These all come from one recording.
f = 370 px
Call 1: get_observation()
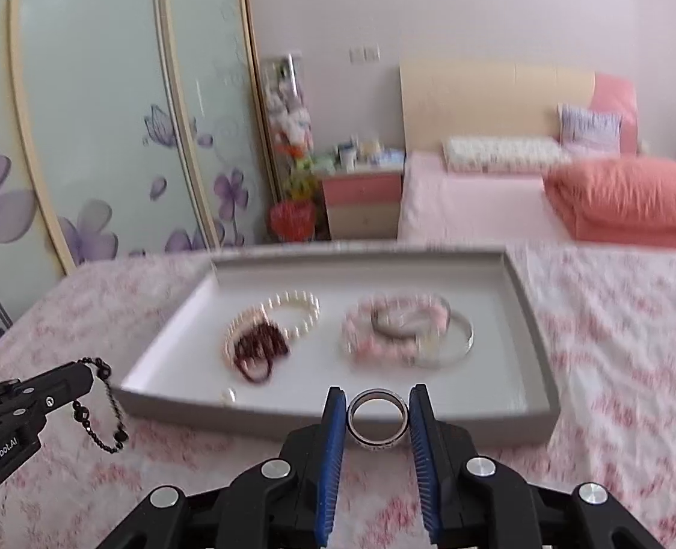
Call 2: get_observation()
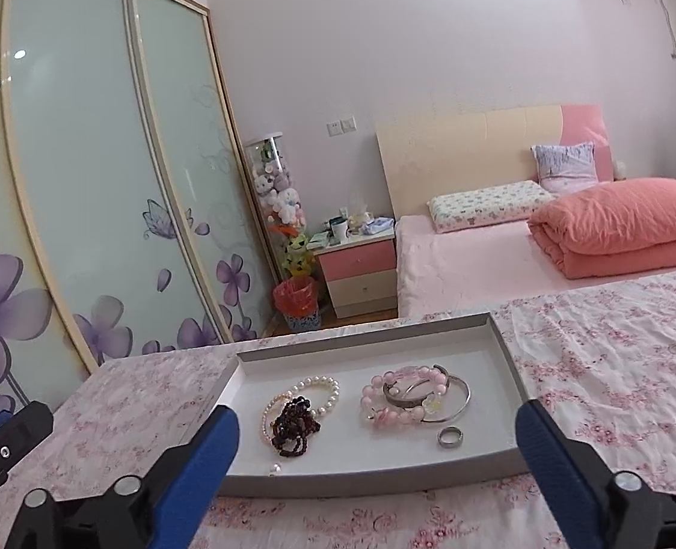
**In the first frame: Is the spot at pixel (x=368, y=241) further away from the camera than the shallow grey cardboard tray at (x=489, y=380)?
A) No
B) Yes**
B

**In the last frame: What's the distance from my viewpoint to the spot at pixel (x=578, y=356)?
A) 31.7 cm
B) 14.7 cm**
A

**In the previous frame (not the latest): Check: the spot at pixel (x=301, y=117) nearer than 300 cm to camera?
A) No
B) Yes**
B

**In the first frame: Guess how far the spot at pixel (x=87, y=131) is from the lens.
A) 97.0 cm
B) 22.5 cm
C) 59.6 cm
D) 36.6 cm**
A

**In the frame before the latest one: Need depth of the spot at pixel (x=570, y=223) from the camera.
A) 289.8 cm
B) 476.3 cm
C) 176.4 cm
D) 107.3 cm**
D

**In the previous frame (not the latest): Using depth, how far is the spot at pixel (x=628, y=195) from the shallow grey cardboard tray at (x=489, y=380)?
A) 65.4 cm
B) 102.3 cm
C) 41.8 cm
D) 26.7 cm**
B

